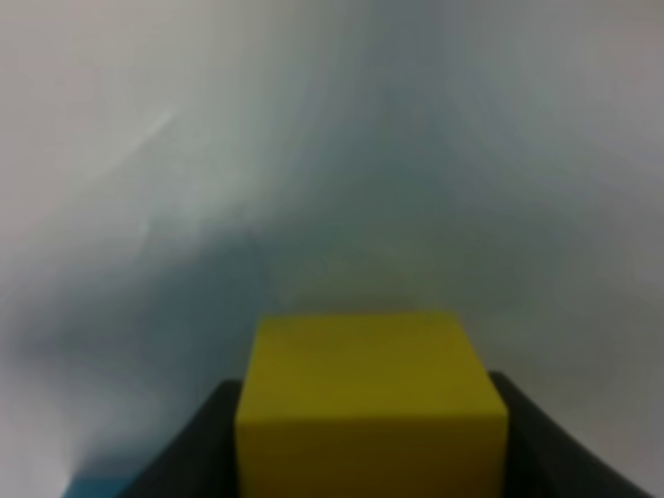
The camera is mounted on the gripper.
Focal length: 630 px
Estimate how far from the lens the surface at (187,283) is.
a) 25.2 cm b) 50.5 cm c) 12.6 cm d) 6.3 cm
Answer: c
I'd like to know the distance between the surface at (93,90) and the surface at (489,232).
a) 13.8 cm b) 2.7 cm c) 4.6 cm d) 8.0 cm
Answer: d
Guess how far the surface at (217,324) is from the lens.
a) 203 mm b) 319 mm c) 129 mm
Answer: c
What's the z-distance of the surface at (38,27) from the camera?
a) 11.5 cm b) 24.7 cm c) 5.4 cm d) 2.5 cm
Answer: a
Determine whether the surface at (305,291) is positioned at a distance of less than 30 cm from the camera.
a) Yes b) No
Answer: a
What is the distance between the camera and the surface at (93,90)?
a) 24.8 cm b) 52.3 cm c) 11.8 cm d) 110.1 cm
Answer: c
